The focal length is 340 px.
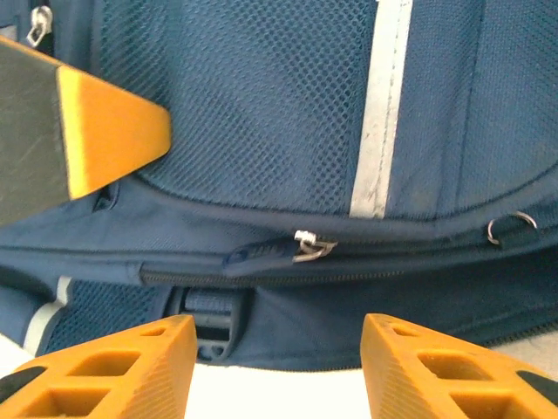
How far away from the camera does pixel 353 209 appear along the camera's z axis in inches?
4.22

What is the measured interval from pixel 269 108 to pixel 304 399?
0.440 feet

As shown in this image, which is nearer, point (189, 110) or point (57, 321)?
point (189, 110)

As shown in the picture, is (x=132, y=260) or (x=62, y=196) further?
(x=132, y=260)

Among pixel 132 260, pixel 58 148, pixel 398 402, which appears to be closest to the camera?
pixel 398 402

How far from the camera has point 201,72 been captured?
4.46 inches

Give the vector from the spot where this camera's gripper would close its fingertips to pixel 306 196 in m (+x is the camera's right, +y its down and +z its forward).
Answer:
(0.009, -0.037, 0.015)

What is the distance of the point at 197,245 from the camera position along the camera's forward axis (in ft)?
0.46

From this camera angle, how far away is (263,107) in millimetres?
110

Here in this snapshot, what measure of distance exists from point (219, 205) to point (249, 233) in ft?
0.06

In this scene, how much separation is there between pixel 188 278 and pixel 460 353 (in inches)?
4.05

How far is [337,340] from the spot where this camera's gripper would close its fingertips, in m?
0.06

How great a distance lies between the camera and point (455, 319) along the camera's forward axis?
134 mm

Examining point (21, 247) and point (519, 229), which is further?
point (21, 247)

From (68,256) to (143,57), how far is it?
9.7 centimetres

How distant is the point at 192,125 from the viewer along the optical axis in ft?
0.38

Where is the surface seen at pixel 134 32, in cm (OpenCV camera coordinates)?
(-5.1, -6.2, 12.2)

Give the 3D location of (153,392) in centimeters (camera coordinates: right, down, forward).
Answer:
(-2.4, 3.6, 6.6)

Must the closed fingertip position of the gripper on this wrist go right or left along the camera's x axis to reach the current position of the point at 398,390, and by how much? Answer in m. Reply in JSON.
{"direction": "right", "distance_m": 0.024}

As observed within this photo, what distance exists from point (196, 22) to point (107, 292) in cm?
12.8

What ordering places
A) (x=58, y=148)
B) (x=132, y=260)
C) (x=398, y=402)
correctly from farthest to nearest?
(x=132, y=260), (x=58, y=148), (x=398, y=402)

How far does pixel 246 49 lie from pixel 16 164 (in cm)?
7.4

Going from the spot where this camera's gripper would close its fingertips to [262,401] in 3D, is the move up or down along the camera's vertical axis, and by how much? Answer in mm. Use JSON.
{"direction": "down", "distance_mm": 61}

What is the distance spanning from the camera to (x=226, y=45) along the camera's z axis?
11.1 cm

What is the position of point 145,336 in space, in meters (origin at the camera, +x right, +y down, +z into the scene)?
(-0.030, 0.029, 0.077)

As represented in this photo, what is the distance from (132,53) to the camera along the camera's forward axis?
0.12 meters

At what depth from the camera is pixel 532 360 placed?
0.14 meters
